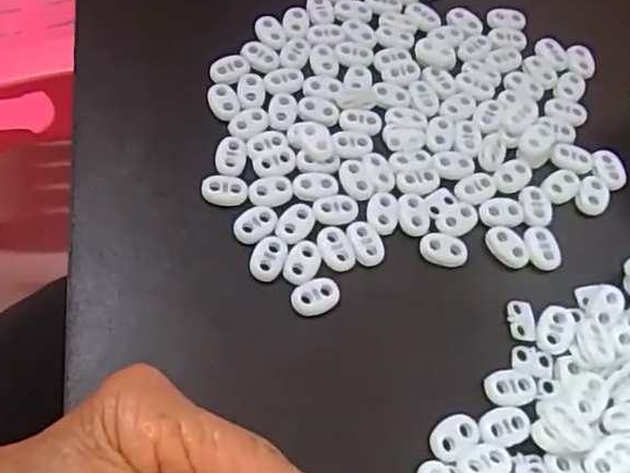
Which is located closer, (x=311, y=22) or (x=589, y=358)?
(x=589, y=358)

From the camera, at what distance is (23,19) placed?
3.006 feet

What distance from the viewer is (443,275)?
32.3 cm

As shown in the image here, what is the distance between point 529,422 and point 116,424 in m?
0.185

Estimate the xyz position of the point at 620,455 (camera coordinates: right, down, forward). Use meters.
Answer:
(0.121, 0.087, 0.290)

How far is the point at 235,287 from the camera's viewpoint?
0.985 ft

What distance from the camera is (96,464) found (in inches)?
7.24

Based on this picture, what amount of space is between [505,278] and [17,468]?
235 millimetres

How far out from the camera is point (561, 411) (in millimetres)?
295

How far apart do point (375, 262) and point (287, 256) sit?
4.3 cm

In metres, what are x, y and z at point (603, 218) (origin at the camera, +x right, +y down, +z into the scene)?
(0.145, -0.011, 0.356)

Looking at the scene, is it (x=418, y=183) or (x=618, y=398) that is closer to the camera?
(x=618, y=398)

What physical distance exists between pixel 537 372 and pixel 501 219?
7.5 centimetres

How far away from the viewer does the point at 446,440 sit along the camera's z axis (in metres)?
0.288

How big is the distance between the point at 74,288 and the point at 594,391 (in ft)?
0.759

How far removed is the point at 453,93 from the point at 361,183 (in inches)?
3.31

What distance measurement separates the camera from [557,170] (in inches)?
14.18

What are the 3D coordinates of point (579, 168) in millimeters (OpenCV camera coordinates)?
(137, -37, 364)

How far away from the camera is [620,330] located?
1.056ft

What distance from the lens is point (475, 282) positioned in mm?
326
